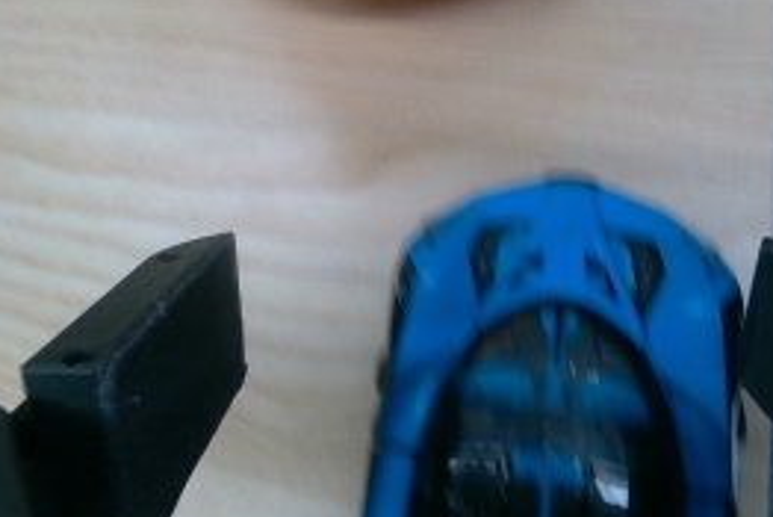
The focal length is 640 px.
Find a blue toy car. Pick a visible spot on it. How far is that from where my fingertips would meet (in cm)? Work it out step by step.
Where the fingertips would meet: at (477, 279), depth ≈ 11.2 cm
Blue toy car: at (550, 488), depth ≈ 10.6 cm
Forward = object depth − fingertip depth = 10.6 − 11.2 = -0.6 cm
Right of the fingertips ≈ 1.2 cm
Down from the fingertips ≈ 3.4 cm
Straight-line distance = √(forward² + right² + down²) = √((-0.6)² + 1.2² + 3.4²) = 3.7 cm
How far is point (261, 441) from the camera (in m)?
0.145
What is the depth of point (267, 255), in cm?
16.2
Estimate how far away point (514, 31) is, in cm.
17.7
